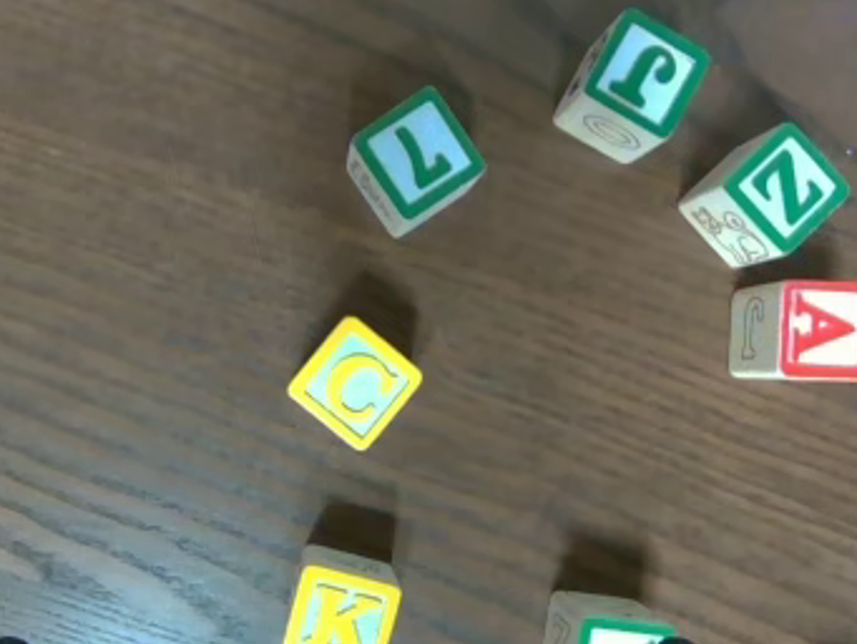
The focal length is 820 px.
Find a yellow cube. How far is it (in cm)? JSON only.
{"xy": [358, 381], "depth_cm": 24.1}
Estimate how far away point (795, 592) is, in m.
0.279
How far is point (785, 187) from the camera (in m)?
0.245
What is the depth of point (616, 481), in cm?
27.6
